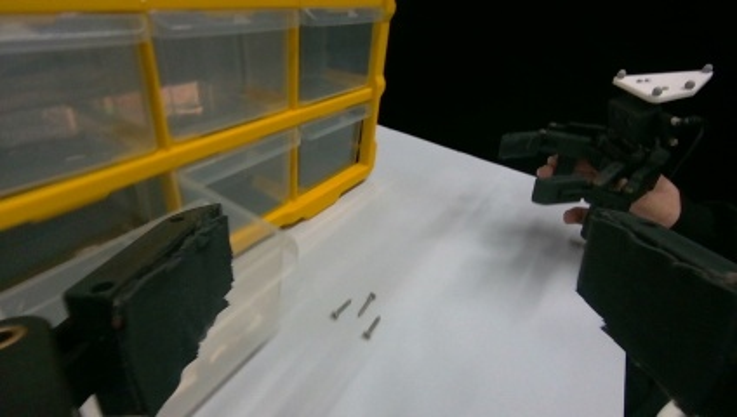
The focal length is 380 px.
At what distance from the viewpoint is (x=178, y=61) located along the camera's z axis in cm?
23.3

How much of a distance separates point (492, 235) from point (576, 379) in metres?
0.172

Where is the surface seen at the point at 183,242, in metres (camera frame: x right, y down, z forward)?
(-0.038, 0.007, 0.078)

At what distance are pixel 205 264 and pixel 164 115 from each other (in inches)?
7.55

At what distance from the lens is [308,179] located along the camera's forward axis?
0.394 m

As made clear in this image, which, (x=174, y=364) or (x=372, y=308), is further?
(x=372, y=308)

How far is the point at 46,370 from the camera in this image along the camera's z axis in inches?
1.92

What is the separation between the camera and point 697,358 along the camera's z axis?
0.063m

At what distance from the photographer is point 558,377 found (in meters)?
0.275

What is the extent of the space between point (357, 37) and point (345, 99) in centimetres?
6.1

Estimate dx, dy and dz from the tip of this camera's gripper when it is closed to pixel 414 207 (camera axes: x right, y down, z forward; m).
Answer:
(0.046, -0.007, 0.333)

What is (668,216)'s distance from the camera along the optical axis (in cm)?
35.7

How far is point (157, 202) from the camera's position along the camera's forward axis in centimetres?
26.3

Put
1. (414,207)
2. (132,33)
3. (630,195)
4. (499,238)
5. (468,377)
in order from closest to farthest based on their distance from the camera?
1. (132,33)
2. (468,377)
3. (630,195)
4. (499,238)
5. (414,207)

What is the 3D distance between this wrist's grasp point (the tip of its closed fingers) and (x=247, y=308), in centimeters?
14.1

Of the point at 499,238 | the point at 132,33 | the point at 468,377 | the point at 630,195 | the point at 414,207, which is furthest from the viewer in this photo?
the point at 414,207

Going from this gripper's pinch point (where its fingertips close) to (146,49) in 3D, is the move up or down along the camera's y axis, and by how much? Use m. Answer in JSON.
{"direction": "up", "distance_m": 0.097}

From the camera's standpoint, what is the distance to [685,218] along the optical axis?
14.25 inches

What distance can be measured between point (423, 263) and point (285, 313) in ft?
0.460

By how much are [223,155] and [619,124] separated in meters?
0.336

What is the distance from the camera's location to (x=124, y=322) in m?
0.058

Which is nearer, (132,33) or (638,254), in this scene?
(638,254)

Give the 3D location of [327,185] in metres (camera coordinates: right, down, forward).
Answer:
(-0.043, -0.026, 0.420)

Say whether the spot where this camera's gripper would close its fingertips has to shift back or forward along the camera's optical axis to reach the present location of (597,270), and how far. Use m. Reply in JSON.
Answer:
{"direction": "back", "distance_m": 0.025}

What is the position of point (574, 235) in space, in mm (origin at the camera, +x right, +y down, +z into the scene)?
(243, 32, 437)

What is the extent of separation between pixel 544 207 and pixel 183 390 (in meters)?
0.446

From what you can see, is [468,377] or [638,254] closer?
[638,254]
